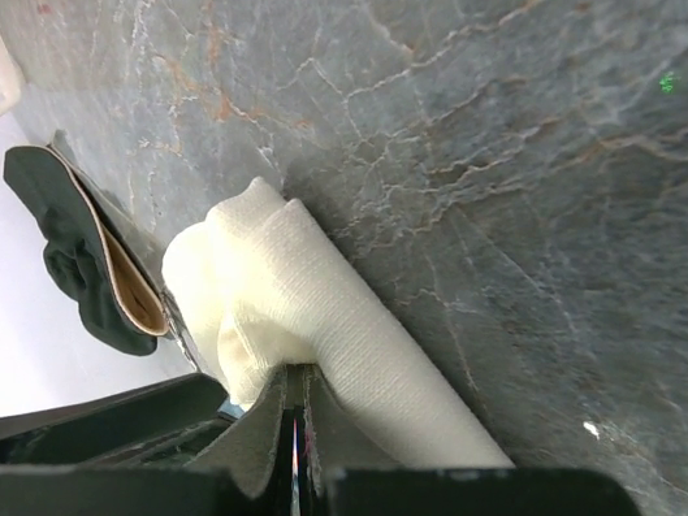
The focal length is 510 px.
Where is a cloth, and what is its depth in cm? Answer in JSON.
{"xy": [268, 294], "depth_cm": 12.8}
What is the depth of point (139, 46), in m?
0.160
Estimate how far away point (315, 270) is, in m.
0.123
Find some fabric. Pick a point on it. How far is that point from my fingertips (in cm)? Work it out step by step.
Where the fingertips would meet: at (297, 372), depth: about 14.9 cm
Fabric: at (89, 264), depth: about 43.8 cm
Forward = object depth - fingertip depth = 43.8 - 14.9 = 28.9 cm
Right of the fingertips: about -18.4 cm
Down from the fingertips: about -5.3 cm
Straight-line distance = sqrt(forward^2 + right^2 + down^2) = sqrt(28.9^2 + (-18.4)^2 + (-5.3)^2) = 34.7 cm
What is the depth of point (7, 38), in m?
0.316
